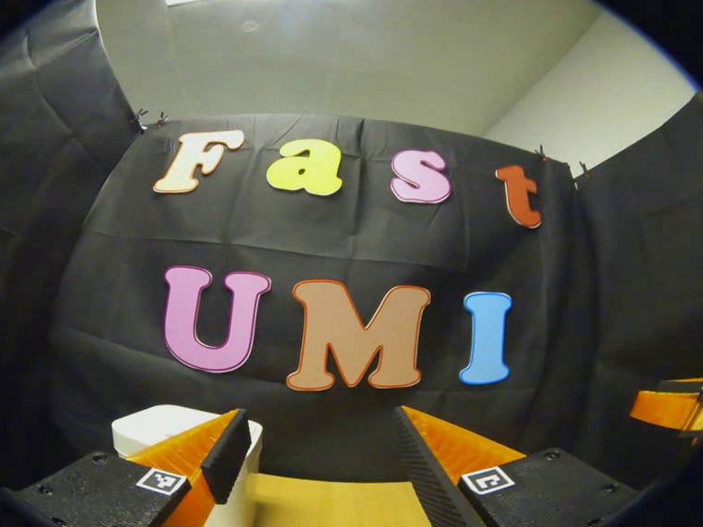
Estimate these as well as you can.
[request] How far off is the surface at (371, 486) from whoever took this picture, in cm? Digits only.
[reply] 55.5
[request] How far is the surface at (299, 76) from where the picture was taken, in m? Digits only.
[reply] 1.589
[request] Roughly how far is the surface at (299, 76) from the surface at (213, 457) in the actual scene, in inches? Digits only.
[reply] 86.5
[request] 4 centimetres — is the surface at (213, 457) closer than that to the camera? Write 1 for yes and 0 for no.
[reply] 0
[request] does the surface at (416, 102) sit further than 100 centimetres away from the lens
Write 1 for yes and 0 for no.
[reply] 1
